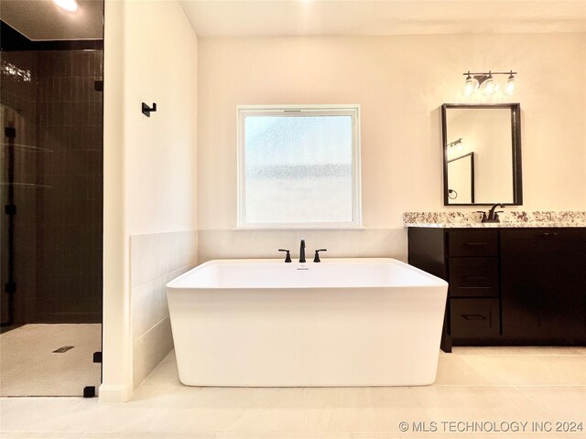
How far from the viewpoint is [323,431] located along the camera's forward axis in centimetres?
122

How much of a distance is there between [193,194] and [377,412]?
2.04m

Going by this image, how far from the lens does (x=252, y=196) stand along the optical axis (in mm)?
2639

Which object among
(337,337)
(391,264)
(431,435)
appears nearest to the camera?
(431,435)

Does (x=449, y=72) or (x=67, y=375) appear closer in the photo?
(x=67, y=375)

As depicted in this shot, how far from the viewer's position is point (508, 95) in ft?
8.21

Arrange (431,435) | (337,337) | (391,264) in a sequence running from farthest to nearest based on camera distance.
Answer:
(391,264) > (337,337) > (431,435)

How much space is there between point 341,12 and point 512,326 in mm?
2666

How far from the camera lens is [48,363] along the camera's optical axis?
5.89 feet

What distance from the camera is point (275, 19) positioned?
93.0 inches

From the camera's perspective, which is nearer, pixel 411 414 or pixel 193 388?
pixel 411 414

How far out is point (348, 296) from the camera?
146 cm

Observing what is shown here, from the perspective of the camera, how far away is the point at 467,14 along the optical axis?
230 cm

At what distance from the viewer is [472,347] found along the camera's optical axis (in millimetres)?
2031

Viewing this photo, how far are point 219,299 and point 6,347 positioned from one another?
1.81m

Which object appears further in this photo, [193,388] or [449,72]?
[449,72]

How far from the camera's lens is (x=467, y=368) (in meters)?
1.74

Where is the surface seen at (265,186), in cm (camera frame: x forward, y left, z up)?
(264, 25, 31)

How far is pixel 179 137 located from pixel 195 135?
35cm

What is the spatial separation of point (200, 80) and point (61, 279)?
2117 millimetres

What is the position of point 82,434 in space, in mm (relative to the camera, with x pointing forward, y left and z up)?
(1203, 884, -907)

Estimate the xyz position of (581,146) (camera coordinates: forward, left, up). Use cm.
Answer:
(248, -250, 63)

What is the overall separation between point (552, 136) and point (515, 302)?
157cm
